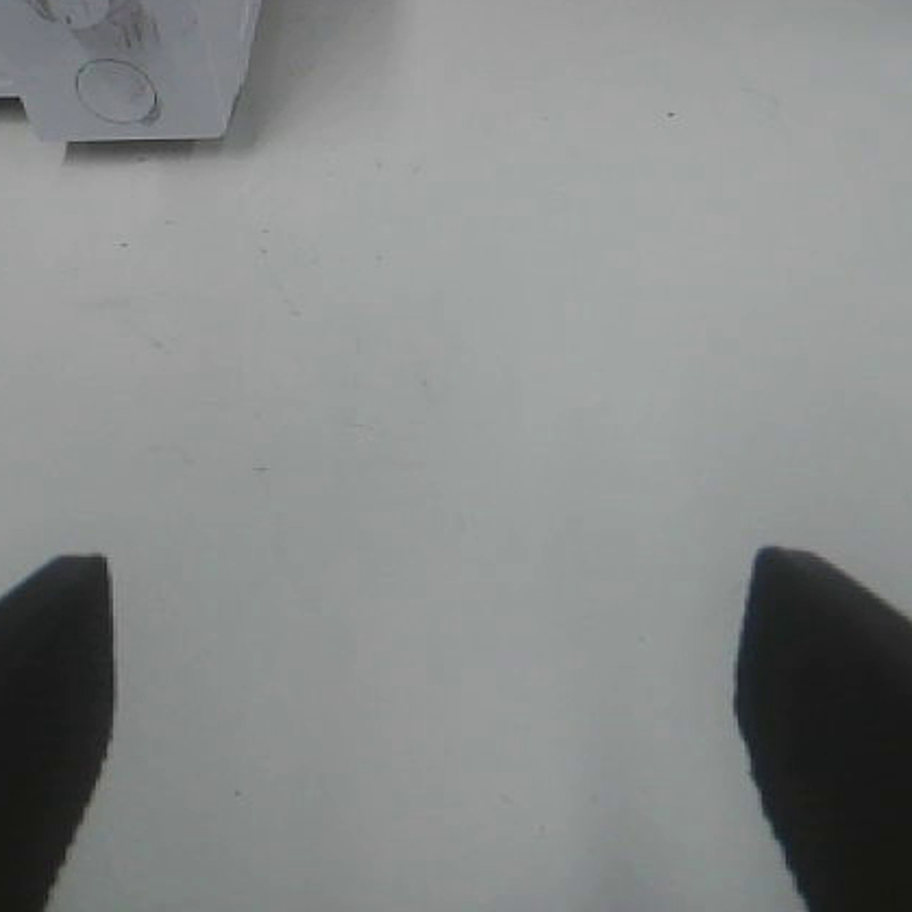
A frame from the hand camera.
### If the round button at <114, 90> were shoved to the right across the picture, would it head toward the middle or the edge?
the middle

### If the picture stays fixed, which way must the frame move to put the round button at <114, 90> in the centre, left or right?
left

